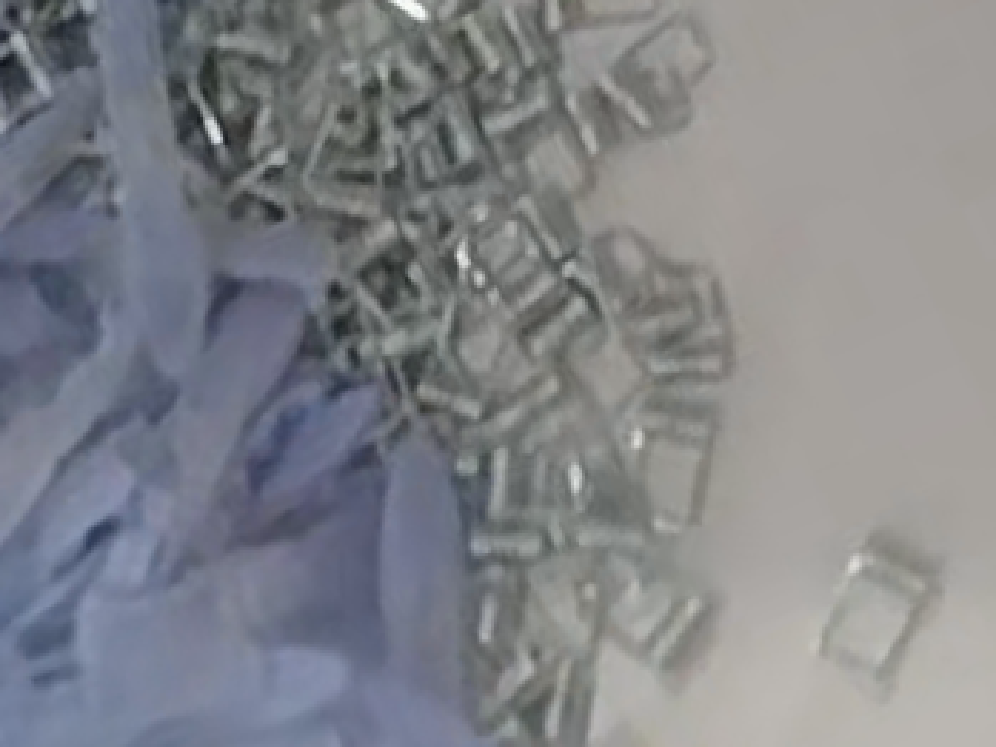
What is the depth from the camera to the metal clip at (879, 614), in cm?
40.7
